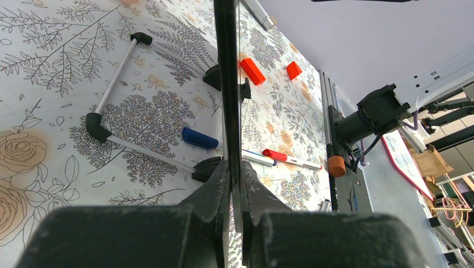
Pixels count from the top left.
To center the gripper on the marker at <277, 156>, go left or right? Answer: Right
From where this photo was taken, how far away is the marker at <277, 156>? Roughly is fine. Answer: 340mm
